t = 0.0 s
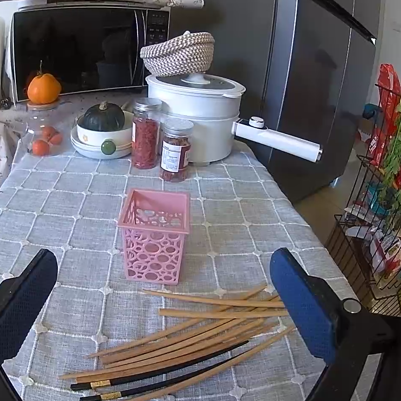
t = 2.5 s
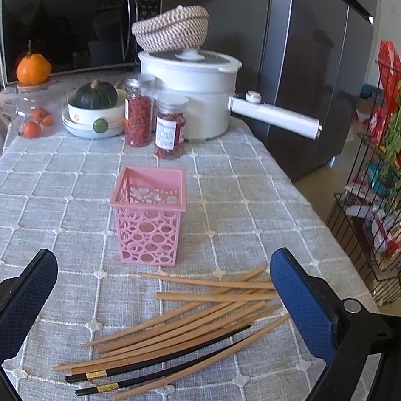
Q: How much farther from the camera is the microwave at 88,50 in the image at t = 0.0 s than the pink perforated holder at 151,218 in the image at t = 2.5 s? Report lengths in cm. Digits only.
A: 35.2
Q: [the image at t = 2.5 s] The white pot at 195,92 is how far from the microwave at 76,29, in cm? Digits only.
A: 36.7
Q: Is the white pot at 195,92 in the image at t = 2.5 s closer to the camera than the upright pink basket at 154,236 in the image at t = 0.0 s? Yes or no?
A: no
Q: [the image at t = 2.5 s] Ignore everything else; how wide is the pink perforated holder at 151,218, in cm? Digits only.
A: 6.9
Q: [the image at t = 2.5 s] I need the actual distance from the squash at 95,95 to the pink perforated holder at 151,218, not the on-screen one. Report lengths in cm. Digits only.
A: 38.1
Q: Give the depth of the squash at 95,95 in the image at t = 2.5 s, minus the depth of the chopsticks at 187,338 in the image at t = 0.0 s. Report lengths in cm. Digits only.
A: 29.0
